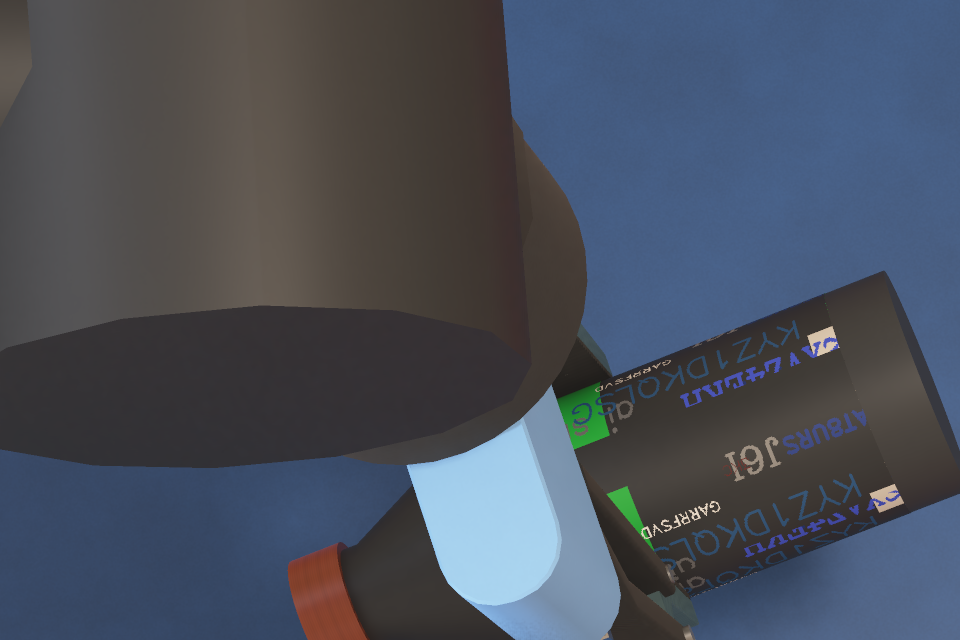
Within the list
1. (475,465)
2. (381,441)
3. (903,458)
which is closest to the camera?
(381,441)

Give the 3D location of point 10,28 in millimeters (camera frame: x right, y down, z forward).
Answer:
(-75, -47, 656)

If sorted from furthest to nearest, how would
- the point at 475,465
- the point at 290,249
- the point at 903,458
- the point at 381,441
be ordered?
the point at 903,458 → the point at 475,465 → the point at 381,441 → the point at 290,249

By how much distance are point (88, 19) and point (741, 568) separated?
13.94 inches

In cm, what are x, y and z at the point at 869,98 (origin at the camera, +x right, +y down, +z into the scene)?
(11.5, -6.6, 120.8)

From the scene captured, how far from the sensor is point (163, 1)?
648 millimetres

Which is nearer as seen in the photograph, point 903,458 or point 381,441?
point 381,441

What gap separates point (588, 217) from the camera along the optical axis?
120.4 cm

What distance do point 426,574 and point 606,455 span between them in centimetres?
5.2

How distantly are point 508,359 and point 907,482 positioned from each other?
0.968 ft

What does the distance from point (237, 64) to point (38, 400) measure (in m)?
0.07

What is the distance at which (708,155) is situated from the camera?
120.7 centimetres

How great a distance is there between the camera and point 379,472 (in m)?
1.19

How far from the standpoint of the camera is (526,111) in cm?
121.5

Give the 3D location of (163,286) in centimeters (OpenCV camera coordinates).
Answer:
(-4.9, -0.5, 63.5)

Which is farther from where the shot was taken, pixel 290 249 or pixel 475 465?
pixel 475 465

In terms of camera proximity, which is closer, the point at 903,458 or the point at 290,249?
the point at 290,249

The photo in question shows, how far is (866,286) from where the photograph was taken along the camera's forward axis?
96.0 cm

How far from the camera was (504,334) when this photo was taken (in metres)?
0.66

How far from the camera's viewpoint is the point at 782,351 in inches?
37.51

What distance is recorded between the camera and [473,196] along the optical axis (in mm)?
662

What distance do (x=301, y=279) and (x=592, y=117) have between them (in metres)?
0.58

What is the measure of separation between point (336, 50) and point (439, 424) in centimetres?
8.6
